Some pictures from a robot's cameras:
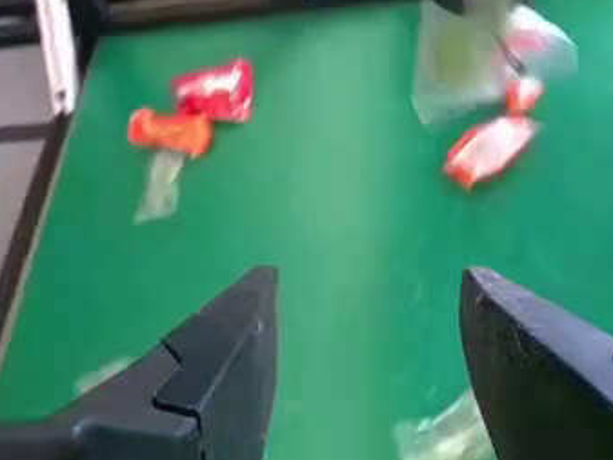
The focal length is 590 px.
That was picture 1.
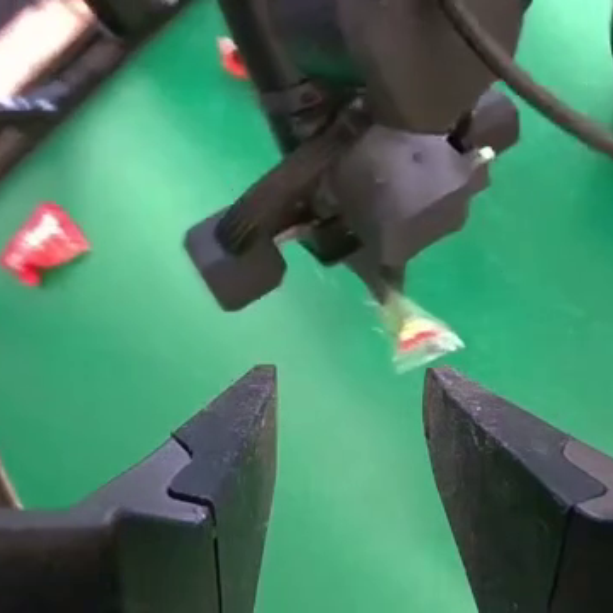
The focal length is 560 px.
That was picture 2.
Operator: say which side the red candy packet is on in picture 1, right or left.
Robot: right
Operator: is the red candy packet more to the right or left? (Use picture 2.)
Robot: left
